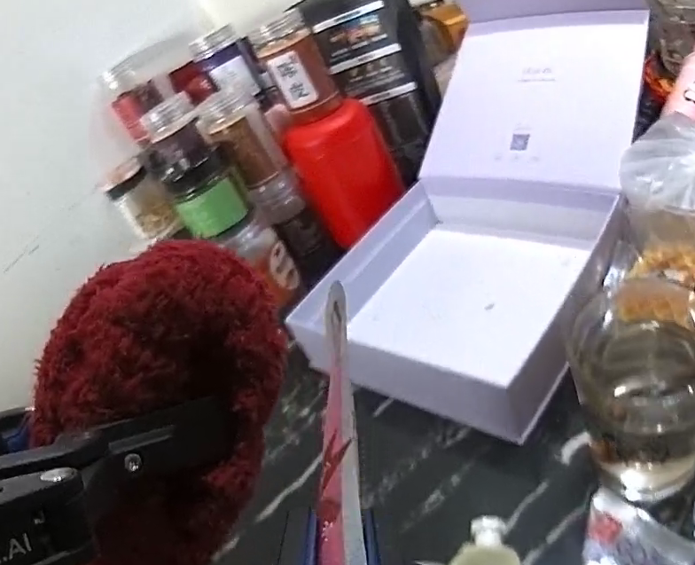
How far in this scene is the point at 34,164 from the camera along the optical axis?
58.0 centimetres

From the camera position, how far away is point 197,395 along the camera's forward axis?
145 mm

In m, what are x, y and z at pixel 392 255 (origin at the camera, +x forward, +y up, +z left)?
(0.551, 0.027, -0.045)

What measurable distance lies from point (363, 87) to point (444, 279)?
25.3 centimetres

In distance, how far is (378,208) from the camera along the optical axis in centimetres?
59.4

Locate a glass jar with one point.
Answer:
(647,384)

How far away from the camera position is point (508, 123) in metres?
0.514

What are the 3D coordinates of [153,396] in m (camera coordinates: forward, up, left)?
(0.137, -0.029, 0.052)

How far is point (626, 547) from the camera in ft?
0.732

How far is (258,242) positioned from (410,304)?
6.47 inches

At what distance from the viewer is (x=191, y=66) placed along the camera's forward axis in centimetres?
64.3

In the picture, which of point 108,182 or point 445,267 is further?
point 108,182

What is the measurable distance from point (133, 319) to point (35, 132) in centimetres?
57.6

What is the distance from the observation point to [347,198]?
58.1 cm

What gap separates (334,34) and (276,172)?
18.4 centimetres

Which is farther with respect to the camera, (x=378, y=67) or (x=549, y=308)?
(x=378, y=67)

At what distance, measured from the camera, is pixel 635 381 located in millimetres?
234

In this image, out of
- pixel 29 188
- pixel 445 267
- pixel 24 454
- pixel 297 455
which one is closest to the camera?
pixel 24 454
